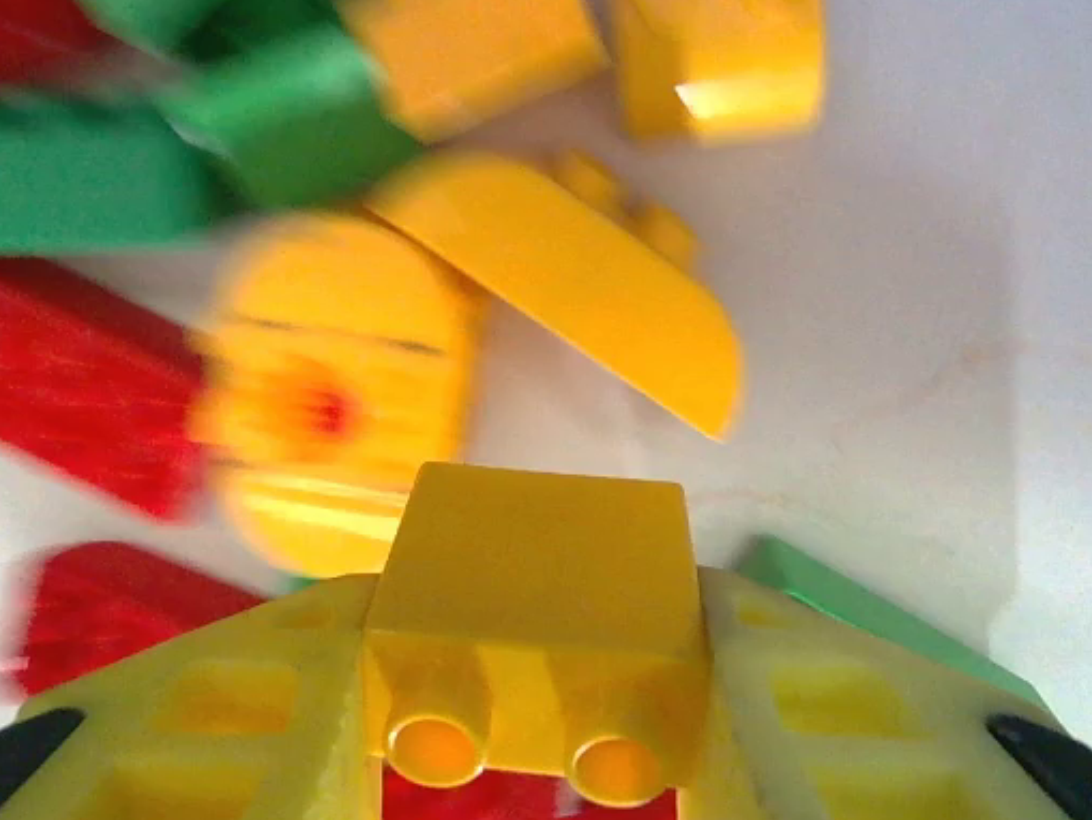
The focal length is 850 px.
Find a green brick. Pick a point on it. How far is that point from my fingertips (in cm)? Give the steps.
Where the fingertips would meet: pixel (533, 621), depth ≈ 9.4 cm
Green brick: pixel (771, 565), depth ≈ 16.3 cm
Forward = object depth - fingertip depth = 16.3 - 9.4 = 6.9 cm
Right of the fingertips ≈ 4.7 cm
Down from the fingertips ≈ 1.4 cm
Distance = √(forward² + right² + down²) = √(6.9² + 4.7² + 1.4²) = 8.5 cm
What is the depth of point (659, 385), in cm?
13.2
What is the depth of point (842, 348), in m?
0.16
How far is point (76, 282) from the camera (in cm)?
16.6
